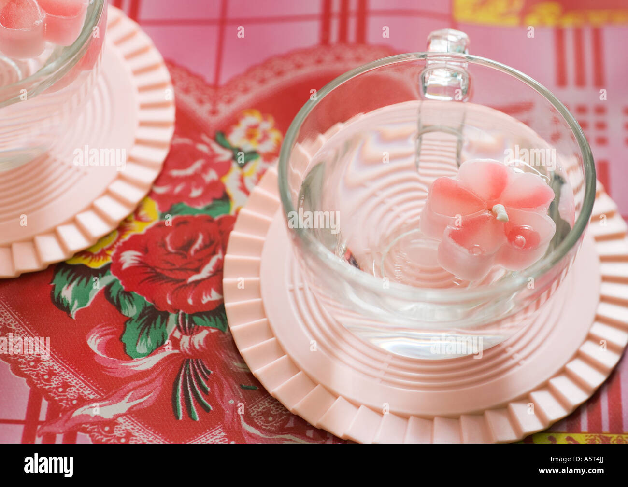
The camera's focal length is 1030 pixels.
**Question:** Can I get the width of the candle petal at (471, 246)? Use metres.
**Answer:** 0.02m.

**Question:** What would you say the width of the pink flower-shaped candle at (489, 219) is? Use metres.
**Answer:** 0.04m.

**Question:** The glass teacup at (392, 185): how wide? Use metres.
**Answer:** 0.10m.

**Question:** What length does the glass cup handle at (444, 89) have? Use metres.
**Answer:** 0.05m.

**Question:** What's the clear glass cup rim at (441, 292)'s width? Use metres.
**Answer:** 0.09m.

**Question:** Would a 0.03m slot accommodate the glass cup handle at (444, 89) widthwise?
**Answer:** Yep.

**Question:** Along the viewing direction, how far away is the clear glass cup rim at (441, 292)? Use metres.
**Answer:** 0.29m.

